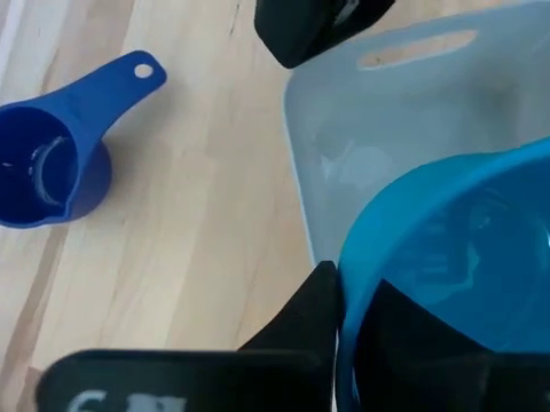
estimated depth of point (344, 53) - 25 centimetres
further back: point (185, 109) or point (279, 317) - point (185, 109)
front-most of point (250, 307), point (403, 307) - point (403, 307)
